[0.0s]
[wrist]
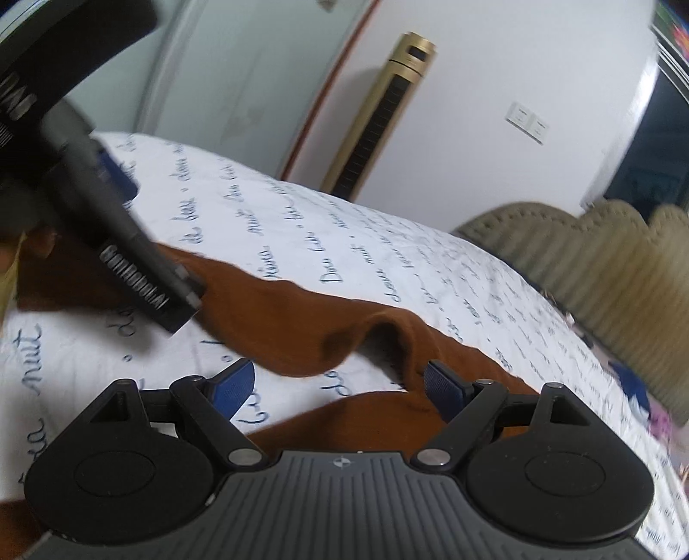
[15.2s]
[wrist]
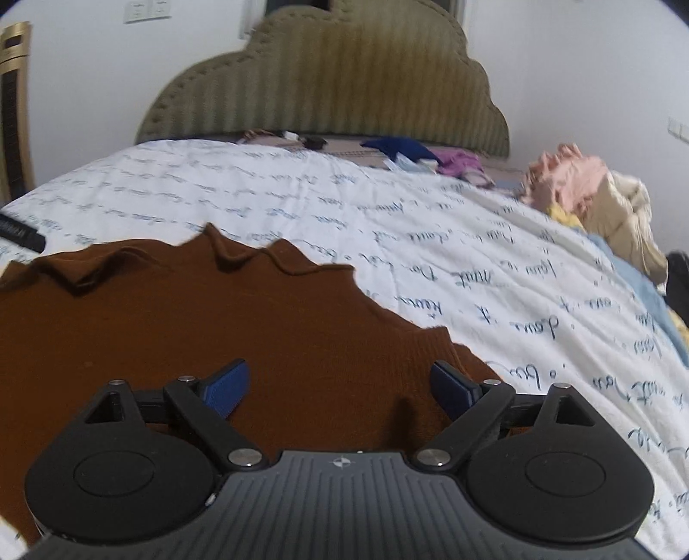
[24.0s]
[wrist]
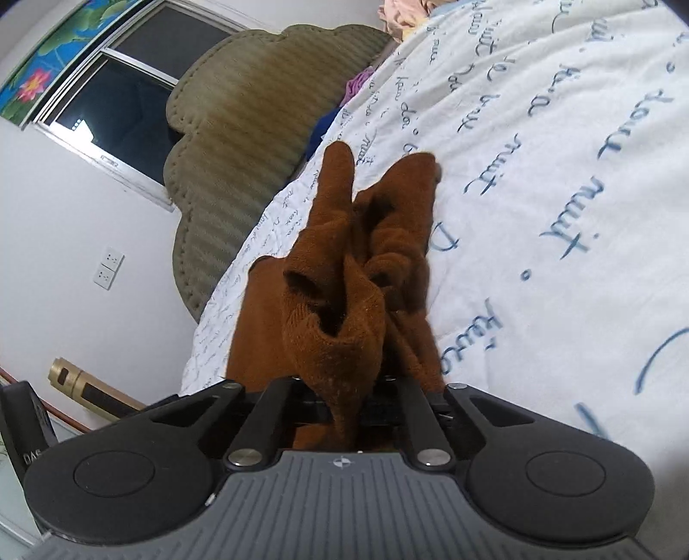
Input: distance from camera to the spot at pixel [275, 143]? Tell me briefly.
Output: That's 1365mm.
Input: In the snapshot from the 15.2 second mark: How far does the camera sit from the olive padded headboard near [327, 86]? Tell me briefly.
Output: 1079mm.
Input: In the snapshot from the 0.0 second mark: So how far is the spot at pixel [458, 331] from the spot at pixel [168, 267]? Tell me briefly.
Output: Somewhere around 339mm.
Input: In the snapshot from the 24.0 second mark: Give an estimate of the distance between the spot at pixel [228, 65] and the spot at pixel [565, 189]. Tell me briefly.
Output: Looks like 1707mm.
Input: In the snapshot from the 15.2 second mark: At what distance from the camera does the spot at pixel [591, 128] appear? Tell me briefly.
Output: The spot at pixel [591, 128] sits about 1292mm away.
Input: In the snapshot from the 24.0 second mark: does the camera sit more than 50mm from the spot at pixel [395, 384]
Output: Yes.
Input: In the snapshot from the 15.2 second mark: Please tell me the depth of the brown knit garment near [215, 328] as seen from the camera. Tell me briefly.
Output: The brown knit garment near [215, 328] sits about 202mm away.
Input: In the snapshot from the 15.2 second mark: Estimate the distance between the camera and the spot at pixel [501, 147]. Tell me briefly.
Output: It's 1766mm away.
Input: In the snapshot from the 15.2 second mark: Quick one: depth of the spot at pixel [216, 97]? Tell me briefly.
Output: I'd estimate 912mm.
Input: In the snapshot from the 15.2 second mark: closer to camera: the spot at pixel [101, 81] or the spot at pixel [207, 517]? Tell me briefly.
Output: That's the spot at pixel [207, 517].
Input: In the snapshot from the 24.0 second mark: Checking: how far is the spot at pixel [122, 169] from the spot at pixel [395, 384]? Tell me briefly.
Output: ~1559mm
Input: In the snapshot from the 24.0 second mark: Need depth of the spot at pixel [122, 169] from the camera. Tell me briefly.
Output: 1139mm, roughly.
